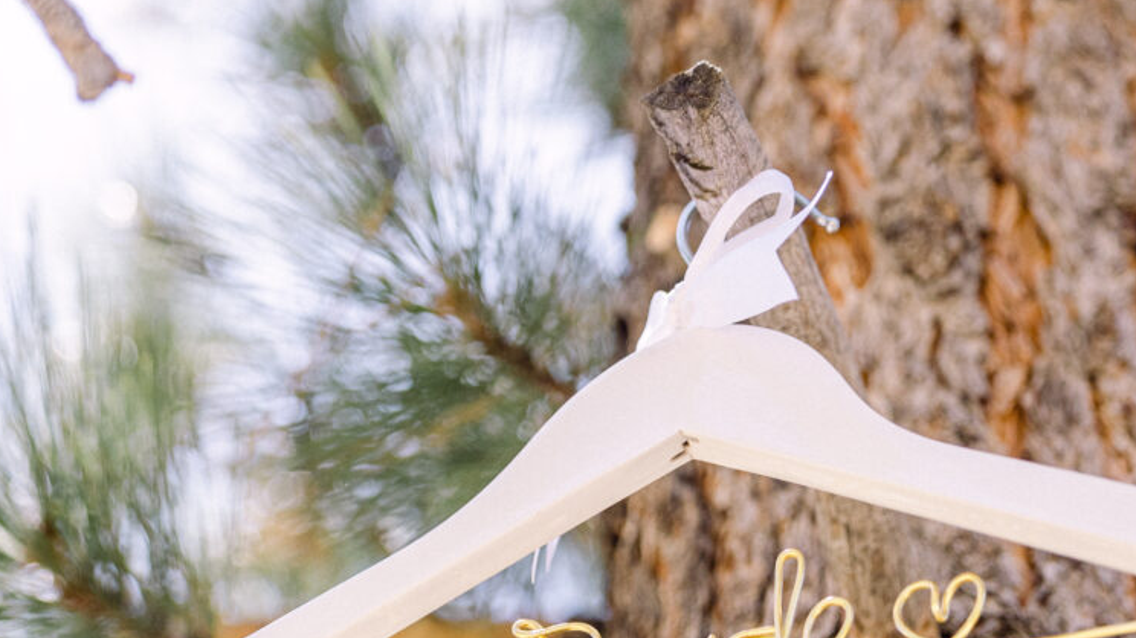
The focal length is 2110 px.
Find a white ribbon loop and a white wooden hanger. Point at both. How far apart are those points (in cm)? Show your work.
White ribbon loop: at (735, 263), depth ≈ 60.5 cm
White wooden hanger: at (652, 437), depth ≈ 58.8 cm
Difference in the image plane ≈ 5.4 cm
Depth difference = 60.5 - 58.8 = 1.7 cm
Straight-line distance = √(difference in the image plane² + depth difference²) = √(5.4² + 1.7²) = 5.7 cm
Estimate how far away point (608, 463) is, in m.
0.586
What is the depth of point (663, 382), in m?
0.599
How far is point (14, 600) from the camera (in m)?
0.860
